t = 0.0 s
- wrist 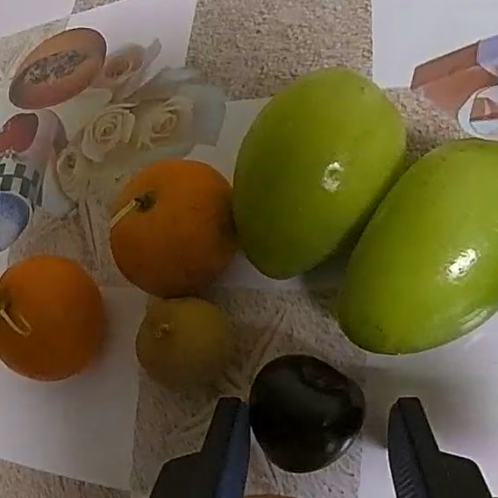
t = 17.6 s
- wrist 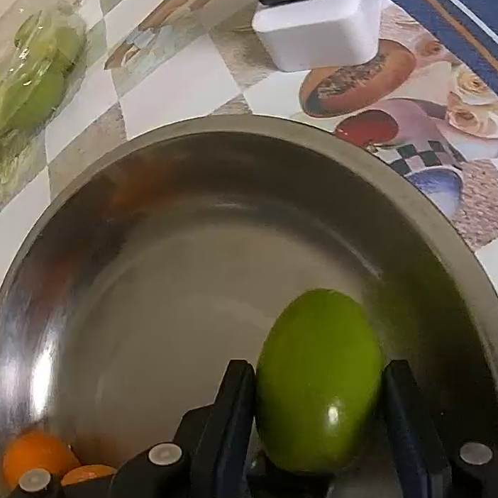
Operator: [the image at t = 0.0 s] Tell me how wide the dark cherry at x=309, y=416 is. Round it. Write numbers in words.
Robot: Three centimetres
